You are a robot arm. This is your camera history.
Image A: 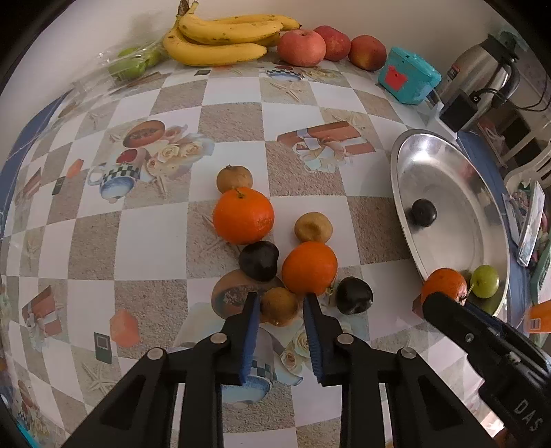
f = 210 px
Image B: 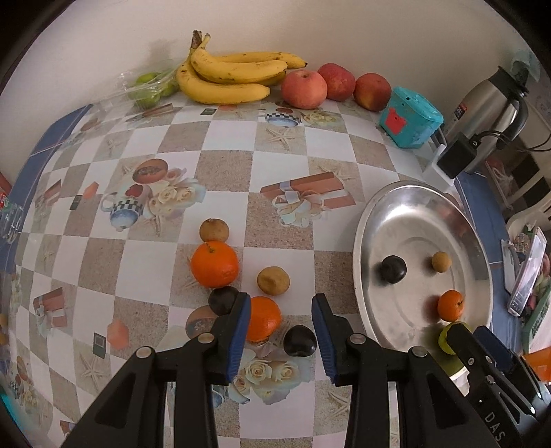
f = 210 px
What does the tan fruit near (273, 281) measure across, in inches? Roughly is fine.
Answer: 1 in
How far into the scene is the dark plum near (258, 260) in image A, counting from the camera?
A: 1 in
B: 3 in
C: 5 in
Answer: C
